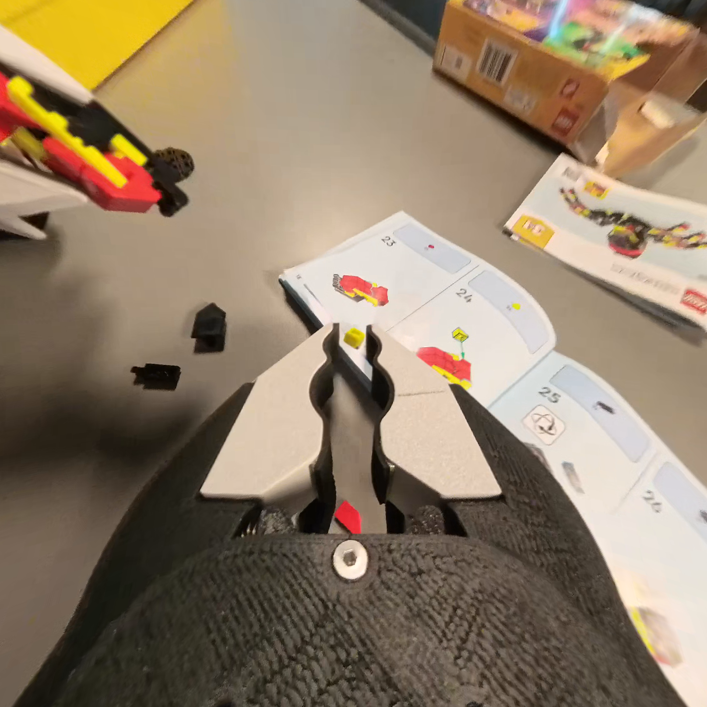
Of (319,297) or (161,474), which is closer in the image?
(161,474)

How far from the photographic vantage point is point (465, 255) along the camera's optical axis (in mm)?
183

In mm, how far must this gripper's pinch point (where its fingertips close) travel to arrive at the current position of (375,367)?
53

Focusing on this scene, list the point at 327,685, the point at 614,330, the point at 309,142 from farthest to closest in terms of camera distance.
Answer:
the point at 309,142 > the point at 614,330 > the point at 327,685

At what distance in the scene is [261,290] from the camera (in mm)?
180

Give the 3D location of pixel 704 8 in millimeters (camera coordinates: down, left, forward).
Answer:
(-2368, -2408, 2035)

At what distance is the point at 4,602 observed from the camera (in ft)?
0.384

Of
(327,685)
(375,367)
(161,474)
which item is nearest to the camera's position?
(327,685)

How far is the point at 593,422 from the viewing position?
152 mm

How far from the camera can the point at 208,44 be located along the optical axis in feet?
0.927

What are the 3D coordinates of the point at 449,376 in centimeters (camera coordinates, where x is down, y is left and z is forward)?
(1.1, -4.7, 14.6)

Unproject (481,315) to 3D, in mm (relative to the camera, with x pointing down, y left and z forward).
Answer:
(-20, -69, 160)

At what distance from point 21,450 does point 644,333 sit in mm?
343

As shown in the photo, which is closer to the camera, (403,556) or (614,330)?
(403,556)

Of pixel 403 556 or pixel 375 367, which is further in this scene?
pixel 375 367

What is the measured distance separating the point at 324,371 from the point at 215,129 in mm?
247

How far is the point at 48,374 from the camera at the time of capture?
0.153 m

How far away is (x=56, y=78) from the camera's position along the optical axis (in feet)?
0.268

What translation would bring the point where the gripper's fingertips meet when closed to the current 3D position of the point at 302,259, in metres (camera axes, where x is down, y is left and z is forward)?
(-0.047, 0.033, 0.038)

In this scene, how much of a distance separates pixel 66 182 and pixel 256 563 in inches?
4.48

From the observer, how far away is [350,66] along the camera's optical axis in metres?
0.283

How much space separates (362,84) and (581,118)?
7.27 inches

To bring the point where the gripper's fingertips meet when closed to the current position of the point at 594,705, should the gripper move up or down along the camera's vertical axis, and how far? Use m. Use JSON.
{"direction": "down", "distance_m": 0.057}

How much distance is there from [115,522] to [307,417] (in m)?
0.116

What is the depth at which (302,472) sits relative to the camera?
0.225 feet

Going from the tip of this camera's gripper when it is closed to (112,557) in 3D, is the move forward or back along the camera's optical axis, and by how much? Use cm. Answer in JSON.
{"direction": "back", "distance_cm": 9.9}

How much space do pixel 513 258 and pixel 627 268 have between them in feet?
0.239
